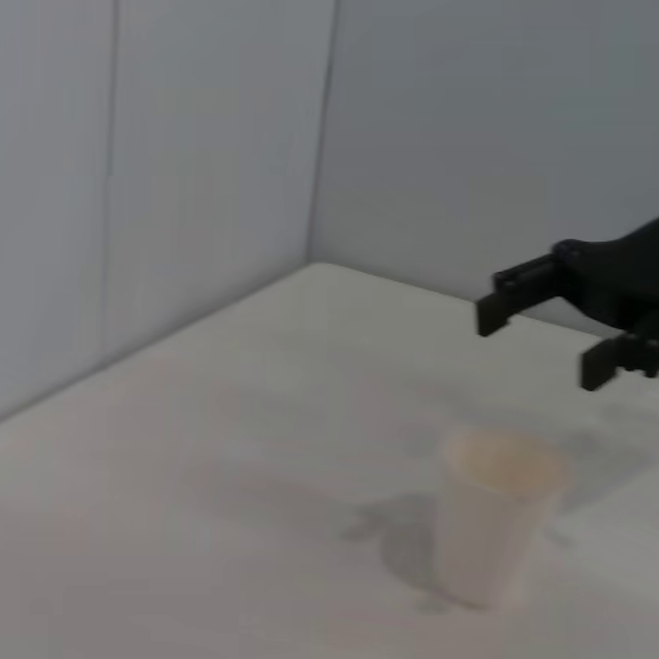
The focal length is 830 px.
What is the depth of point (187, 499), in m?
0.514
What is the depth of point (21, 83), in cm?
49.3
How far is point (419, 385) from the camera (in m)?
0.724
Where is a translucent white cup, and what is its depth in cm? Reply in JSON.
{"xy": [474, 532], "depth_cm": 44.6}
